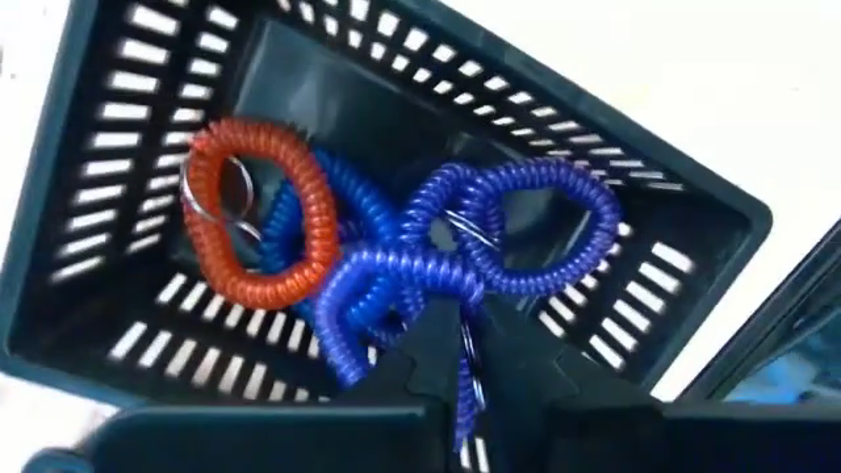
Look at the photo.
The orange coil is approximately 4.3 centimeters in width.
